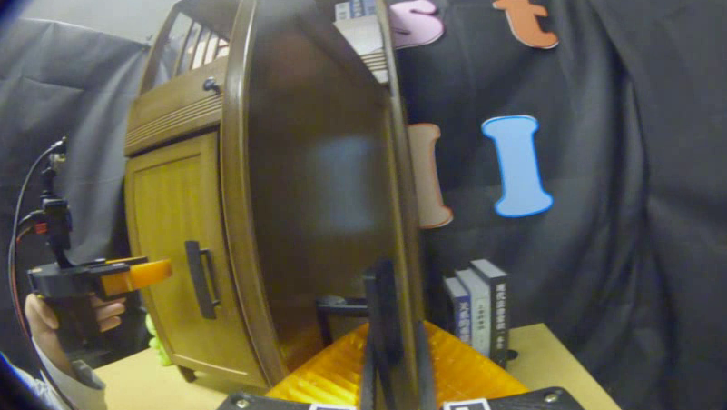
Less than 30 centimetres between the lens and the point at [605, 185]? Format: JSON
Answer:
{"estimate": false}
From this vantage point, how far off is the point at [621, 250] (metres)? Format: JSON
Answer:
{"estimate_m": 0.61}
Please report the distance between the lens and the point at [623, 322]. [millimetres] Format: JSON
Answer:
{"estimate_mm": 607}
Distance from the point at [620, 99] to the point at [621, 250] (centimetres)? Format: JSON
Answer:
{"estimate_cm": 54}
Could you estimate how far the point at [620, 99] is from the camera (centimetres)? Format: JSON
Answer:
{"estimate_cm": 59}
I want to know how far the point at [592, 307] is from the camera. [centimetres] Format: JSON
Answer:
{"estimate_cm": 64}
